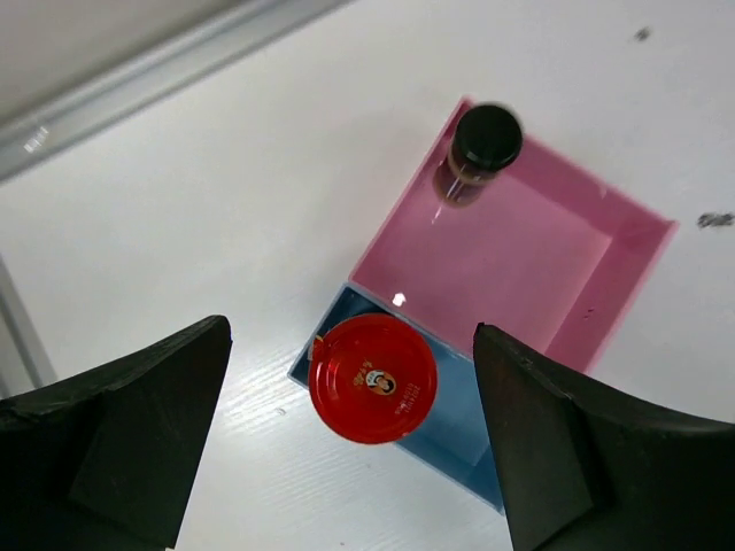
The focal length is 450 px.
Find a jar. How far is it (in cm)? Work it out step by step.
Position in the image: (488, 134)
Opposite edges: (455, 134), (495, 174)
Size in the image = sqrt((495 - 455)^2 + (174 - 134)^2) = 57 px
True size ≈ 3.3 cm
Distance = focal length * true size / size in the image = 450 * 3.3 / 57 = 26.1 cm
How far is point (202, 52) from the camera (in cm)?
38.4
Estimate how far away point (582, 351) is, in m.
0.305
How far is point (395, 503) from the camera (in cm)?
35.8
